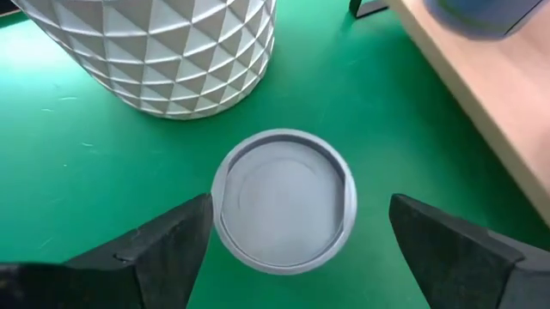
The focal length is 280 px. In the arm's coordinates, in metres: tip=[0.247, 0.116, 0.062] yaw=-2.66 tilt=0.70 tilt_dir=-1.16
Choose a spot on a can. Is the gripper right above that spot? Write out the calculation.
Can: at (285, 200)
Going straight down, the gripper lands at: (299, 210)
Error right in the picture ≈ -0.006 m
Error up in the picture ≈ 0.004 m
Picture right, in the arm's axes = (cos(yaw), sin(yaw)) = (cos(-2.66), sin(-2.66)) = (-0.886, -0.463)
Picture up, in the arm's axes = (-sin(yaw), cos(yaw)) = (0.463, -0.886)
Move = error right × picture right + error up × picture up = -0.006 × (-0.886, -0.463) + 0.004 × (0.463, -0.886) = (0.007, -0.001) m
Target = tip + move = (0.247, 0.116) + (0.007, -0.001) = (0.254, 0.115) m
Distance to move = √(0.007² + (-0.001)²) = 0.007 m
Lined up (within 0.02 m)? 0.007 < 0.02, so yes
